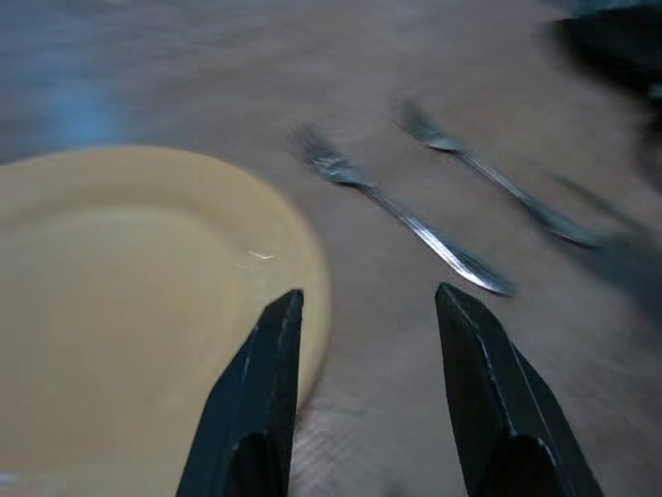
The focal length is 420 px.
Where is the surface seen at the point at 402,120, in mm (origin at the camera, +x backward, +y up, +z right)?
(-292, 88, 48)

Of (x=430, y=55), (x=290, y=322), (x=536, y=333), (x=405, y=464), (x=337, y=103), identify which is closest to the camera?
(x=290, y=322)

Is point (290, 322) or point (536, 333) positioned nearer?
point (290, 322)

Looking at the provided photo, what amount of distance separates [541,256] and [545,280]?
0.016 metres

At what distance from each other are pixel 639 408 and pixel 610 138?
22.0cm

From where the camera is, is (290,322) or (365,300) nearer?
(290,322)

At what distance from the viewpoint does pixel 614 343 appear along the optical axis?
0.180 metres

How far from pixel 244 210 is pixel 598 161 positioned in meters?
0.240

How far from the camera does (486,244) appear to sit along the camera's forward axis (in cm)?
21.5

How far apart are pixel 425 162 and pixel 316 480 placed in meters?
0.188

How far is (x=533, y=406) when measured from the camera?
6.7 cm

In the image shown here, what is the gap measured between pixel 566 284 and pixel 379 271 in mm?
91

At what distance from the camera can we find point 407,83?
33.9 centimetres

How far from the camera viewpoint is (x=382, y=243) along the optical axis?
0.674 ft

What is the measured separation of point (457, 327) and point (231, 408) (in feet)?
0.156

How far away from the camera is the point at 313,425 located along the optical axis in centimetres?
14.5

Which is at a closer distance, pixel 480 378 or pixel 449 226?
pixel 480 378

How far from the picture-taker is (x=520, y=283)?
0.653 feet

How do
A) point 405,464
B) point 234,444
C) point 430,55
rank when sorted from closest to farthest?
point 234,444 < point 405,464 < point 430,55

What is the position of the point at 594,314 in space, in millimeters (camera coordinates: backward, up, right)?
(-190, -30, 118)

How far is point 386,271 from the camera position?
194 millimetres

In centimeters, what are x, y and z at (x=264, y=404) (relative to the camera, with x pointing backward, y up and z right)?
(-6.8, -2.5, -1.1)

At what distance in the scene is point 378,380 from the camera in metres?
0.158
